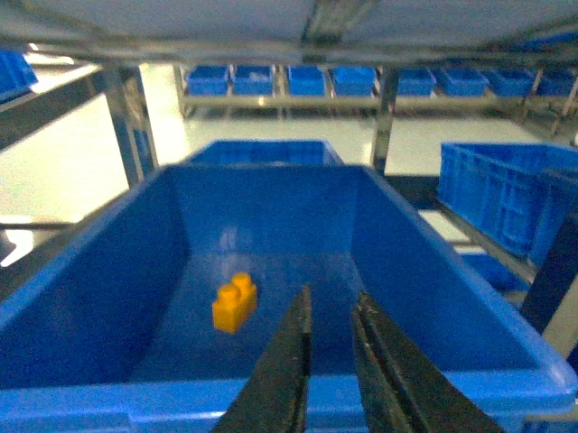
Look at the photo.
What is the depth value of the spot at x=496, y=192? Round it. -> approx. 76 cm
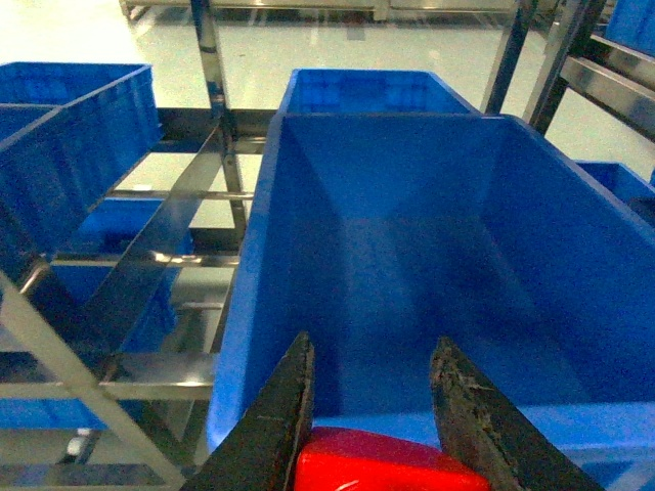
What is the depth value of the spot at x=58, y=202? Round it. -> approx. 59 cm
